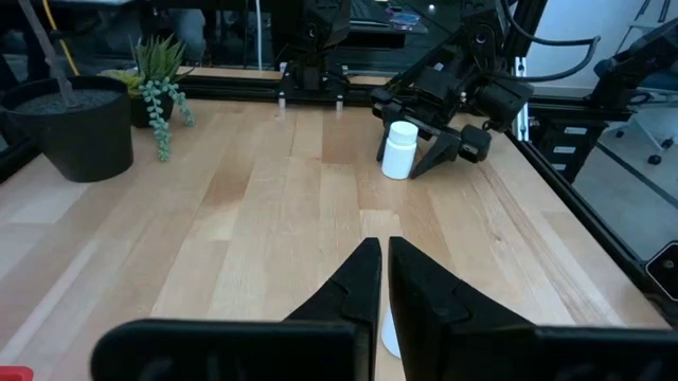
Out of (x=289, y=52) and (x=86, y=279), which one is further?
(x=289, y=52)

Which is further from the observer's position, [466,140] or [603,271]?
[466,140]

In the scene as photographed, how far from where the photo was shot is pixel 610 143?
247.3cm

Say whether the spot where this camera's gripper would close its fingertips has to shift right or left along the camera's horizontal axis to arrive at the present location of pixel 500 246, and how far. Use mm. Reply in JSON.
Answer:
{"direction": "right", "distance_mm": 164}

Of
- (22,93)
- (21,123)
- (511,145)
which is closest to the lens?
(21,123)

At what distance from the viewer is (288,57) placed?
0.609m

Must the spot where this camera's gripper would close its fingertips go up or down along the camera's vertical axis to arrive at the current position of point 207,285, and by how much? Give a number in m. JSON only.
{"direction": "down", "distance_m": 0.063}

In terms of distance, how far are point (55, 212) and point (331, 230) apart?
0.301 meters

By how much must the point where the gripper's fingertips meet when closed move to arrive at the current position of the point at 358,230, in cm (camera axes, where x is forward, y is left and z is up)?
(27.2, -0.8, -2.1)

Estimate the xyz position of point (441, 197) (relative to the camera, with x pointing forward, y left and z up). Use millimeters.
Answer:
(441, -127, -4)

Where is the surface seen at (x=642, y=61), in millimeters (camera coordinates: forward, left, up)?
(599, -529, 234)

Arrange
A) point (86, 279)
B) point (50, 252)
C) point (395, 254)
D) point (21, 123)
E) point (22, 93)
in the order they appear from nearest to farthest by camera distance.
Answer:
point (395, 254)
point (86, 279)
point (50, 252)
point (21, 123)
point (22, 93)

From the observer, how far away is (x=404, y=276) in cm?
8.0

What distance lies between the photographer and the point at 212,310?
11.39 inches

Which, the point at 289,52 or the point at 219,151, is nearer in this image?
the point at 219,151

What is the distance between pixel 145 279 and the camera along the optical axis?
12.16 inches

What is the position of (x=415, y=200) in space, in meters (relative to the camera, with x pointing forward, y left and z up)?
(0.431, -0.092, -0.008)

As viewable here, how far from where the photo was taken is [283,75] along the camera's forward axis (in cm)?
65.7

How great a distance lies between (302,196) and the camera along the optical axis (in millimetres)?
423

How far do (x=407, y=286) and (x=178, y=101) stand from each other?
0.541m

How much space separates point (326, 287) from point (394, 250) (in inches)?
1.24

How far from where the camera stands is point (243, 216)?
38.7 centimetres

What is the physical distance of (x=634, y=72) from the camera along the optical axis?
61.5 centimetres

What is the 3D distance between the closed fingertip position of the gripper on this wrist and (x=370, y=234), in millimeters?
270

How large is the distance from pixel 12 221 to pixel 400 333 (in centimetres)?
44.7

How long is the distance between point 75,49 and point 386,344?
229.3cm

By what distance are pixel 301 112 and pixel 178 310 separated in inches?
16.16
